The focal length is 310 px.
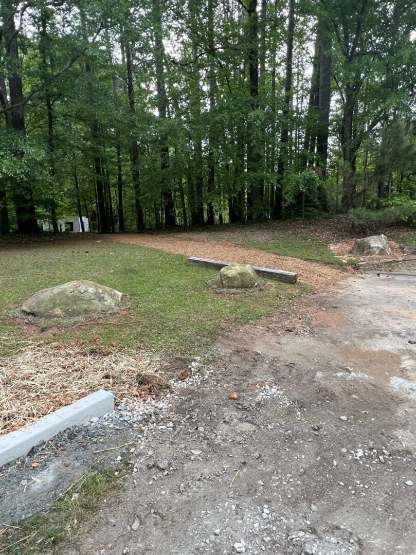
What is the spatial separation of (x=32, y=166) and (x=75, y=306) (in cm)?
670

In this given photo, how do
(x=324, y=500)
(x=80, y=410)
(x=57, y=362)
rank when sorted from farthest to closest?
(x=57, y=362)
(x=80, y=410)
(x=324, y=500)

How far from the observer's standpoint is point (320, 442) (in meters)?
1.83

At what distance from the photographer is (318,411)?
211 cm

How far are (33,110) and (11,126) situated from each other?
1333mm

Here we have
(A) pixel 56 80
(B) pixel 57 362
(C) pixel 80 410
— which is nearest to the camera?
(C) pixel 80 410

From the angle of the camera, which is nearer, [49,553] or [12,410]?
[49,553]

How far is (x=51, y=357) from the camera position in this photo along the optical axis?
8.87 ft

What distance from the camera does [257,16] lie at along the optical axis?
40.1ft

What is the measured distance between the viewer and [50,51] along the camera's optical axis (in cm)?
848

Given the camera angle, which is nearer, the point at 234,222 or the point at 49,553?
the point at 49,553

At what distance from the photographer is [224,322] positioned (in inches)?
143

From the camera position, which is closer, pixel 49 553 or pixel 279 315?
pixel 49 553

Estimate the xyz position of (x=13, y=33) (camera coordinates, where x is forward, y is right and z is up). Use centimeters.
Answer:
(842, -526, 658)

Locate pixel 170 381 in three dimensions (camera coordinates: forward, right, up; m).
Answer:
(2.45, -0.29, -0.82)

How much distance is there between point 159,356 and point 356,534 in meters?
1.86

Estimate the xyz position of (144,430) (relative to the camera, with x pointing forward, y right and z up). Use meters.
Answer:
(1.94, -0.39, -0.95)

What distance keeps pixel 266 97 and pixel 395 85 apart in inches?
166

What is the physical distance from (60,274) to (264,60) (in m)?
12.6

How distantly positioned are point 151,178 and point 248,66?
6235mm

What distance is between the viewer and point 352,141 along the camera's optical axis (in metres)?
10.7

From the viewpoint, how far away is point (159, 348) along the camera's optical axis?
2.94 m

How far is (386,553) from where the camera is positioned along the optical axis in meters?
1.23
